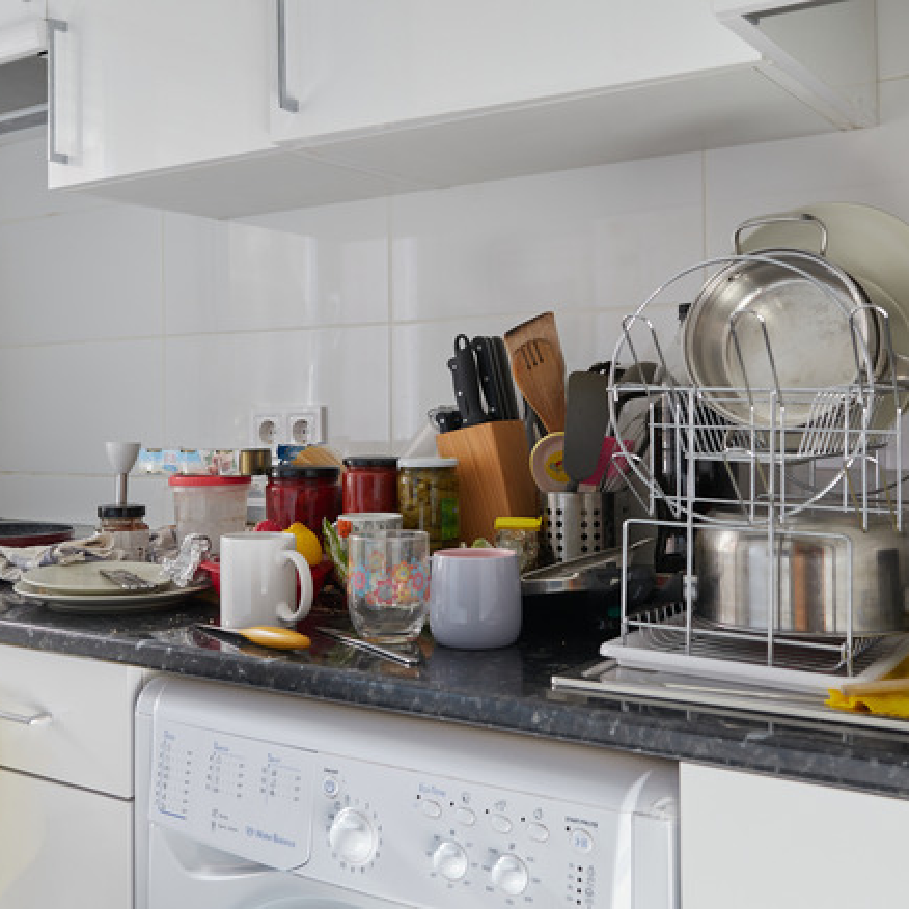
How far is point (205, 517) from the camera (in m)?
1.547
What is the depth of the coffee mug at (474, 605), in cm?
107.5
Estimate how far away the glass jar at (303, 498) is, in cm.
148.2
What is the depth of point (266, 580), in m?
1.191
